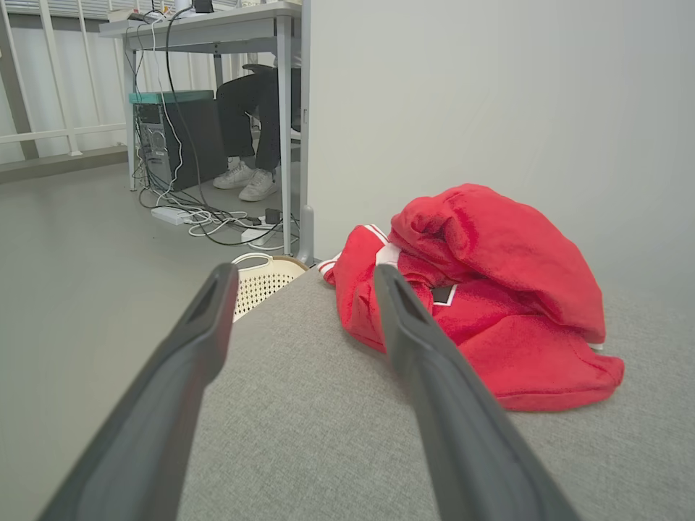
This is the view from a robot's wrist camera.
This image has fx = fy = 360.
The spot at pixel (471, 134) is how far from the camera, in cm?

73.9 centimetres.

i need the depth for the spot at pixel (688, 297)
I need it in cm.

65.8 centimetres.

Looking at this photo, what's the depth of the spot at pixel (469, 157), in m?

0.756 metres.

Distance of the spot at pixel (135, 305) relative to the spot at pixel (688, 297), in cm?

128.0 centimetres.

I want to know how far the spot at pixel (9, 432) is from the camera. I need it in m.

0.581 metres.

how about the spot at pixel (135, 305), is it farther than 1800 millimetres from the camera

No.

